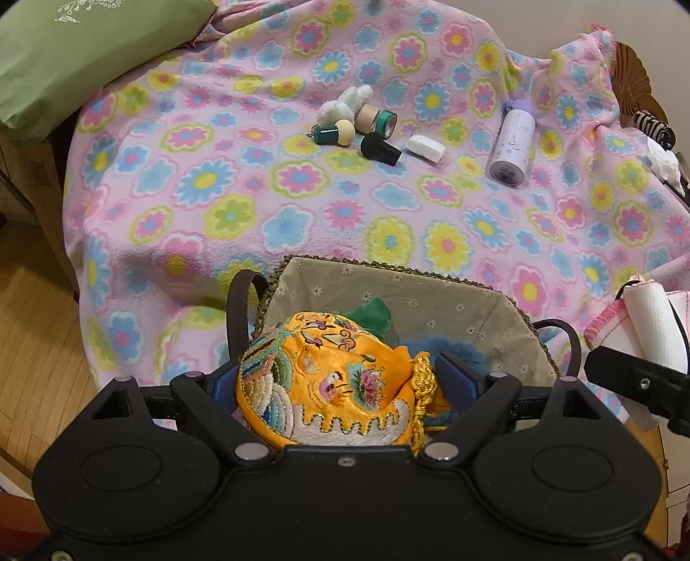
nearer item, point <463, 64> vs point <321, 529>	point <321, 529>
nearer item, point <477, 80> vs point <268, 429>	point <268, 429>
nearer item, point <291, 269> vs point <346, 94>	point <291, 269>
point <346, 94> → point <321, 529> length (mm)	501
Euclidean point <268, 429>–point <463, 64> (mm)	616
